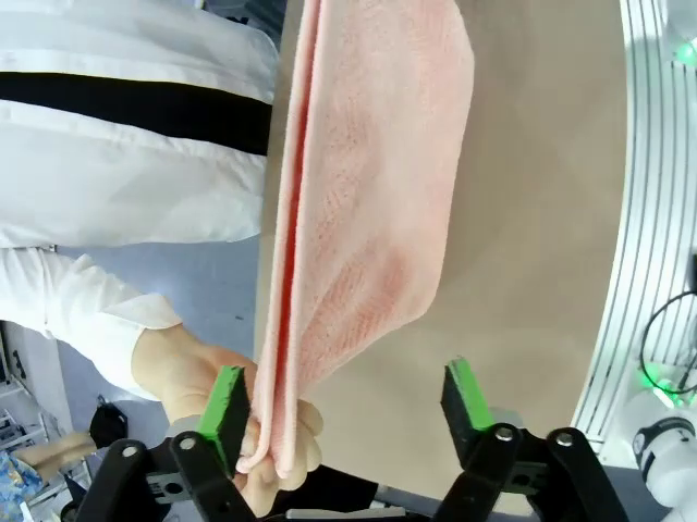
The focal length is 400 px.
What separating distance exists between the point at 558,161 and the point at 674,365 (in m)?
0.49

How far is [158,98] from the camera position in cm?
46.2

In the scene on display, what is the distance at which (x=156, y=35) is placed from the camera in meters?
0.45

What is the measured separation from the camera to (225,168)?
2.018 feet

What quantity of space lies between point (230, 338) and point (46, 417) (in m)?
3.17

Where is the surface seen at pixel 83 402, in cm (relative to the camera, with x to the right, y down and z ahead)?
(-225.6, 115.9, 271.2)

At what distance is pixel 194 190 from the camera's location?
579 mm

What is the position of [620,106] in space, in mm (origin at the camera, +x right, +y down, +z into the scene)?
(409, -242, 456)

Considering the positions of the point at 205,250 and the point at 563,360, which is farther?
the point at 205,250

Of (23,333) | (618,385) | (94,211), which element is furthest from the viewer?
(23,333)

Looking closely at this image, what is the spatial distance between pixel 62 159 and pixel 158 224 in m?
0.20

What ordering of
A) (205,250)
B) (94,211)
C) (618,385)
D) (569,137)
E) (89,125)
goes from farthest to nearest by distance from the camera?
(205,250) > (618,385) > (569,137) > (94,211) > (89,125)

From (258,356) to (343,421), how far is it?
0.21 m

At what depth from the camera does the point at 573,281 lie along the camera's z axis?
522mm

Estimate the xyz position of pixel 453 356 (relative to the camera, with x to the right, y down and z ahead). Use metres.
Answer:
(0.170, 0.142, 0.606)

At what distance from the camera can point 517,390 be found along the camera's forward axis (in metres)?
0.57

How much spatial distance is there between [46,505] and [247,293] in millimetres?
3376

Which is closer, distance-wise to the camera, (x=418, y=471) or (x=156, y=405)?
(x=418, y=471)

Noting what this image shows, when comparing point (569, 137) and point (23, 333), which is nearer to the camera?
point (569, 137)

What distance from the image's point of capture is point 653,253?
575mm

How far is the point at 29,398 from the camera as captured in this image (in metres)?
3.26

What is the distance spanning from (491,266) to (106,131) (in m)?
0.57

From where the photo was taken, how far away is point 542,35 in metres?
0.48
